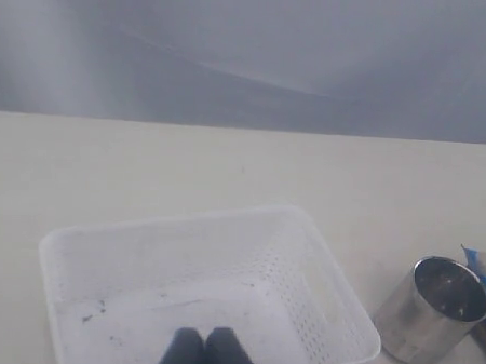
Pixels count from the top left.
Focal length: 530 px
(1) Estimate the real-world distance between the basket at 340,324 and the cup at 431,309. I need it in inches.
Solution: 2.9
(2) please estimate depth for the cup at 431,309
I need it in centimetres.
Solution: 42.9
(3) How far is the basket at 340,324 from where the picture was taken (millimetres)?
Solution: 424
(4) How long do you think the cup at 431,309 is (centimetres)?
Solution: 10.1
